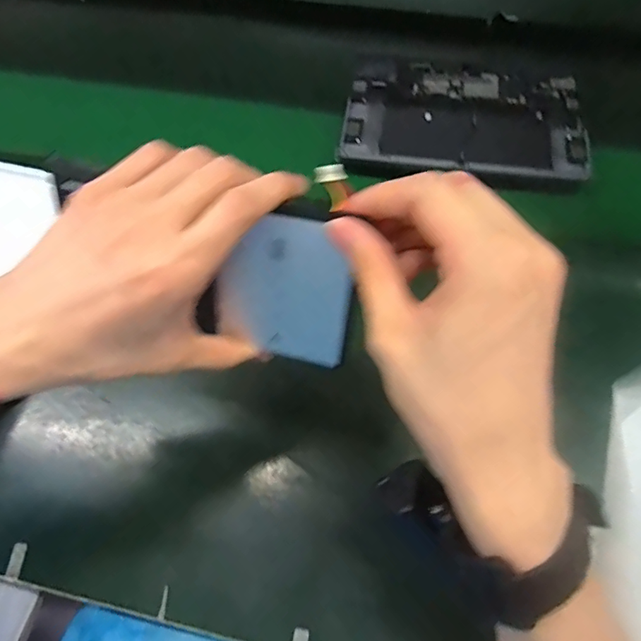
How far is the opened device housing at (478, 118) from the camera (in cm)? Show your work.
Edges: (343, 116), (588, 137)
Physical size ~ 26.6 cm
Apparent size = sqrt((588 - 343)**2 + (137 - 116)**2) = 246 px
Focal length ~ 490 px
Distance from the camera = focal length * physical size / apparent size = 490 * 26.6 / 246 = 53.0 cm
